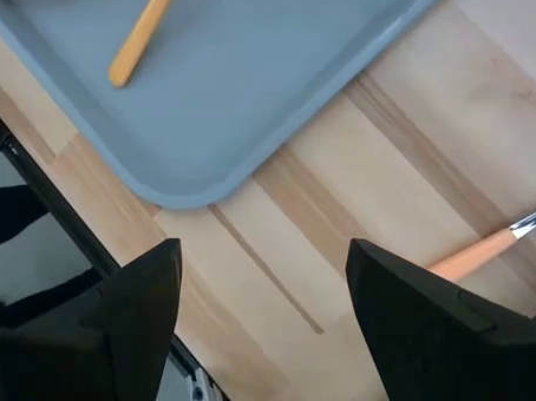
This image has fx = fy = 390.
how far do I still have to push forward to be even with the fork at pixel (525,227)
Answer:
128 mm
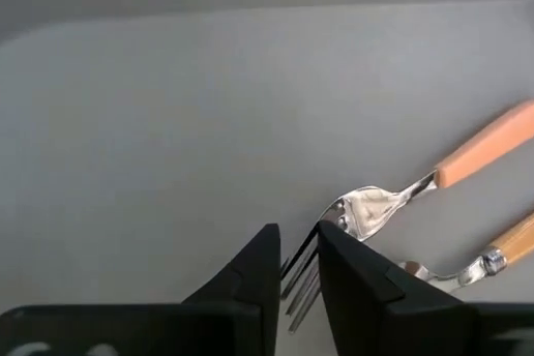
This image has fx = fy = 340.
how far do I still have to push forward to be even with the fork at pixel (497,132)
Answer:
76 mm
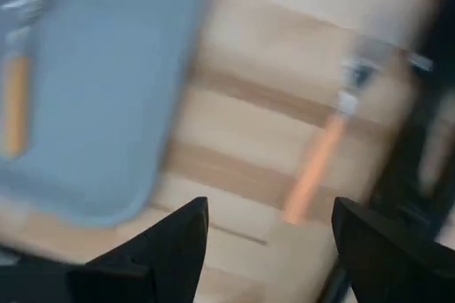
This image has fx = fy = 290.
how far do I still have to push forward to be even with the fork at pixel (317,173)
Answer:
164 mm
